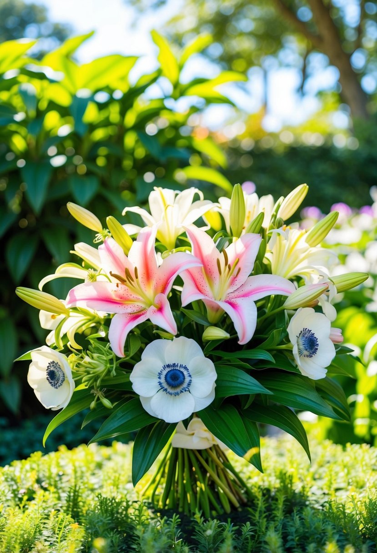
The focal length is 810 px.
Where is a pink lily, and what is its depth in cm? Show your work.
Pixel: (133, 286)
Opposite edges: (107, 312), (180, 252)
Apparent size = √((180 - 107)² + (312 - 252)²) = 94 px
Actual size ≈ 11.4 cm
Depth = focal length × actual size / apparent size = 810 × 11.4 / 94 = 98.2 cm
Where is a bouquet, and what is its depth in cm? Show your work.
Pixel: (193, 338)
Opposite edges: (44, 440), (337, 213)
Apparent size = √((337 - 44)² + (440 - 213)²) = 371 px
Actual size ≈ 46.9 cm
Depth = focal length × actual size / apparent size = 810 × 46.9 / 371 = 102.4 cm
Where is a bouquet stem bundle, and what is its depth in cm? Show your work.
Pixel: (197, 483)
Opposite edges: (151, 478), (250, 490)
Apparent size = √((250 - 151)² + (490 - 478)²) = 100 px
Actual size ≈ 14.4 cm
Depth = focal length × actual size / apparent size = 810 × 14.4 / 100 = 116.6 cm
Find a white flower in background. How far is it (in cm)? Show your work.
Pixel: (170, 212)
Opposite edges: (125, 228), (209, 200)
Apparent size = √((209 - 125)² + (228 - 200)²) = 89 px
Actual size ≈ 12.0 cm
Depth = focal length × actual size / apparent size = 810 × 12.0 / 89 = 109.2 cm
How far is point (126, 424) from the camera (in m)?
0.996
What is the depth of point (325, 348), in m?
1.012
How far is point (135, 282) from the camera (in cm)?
98.1
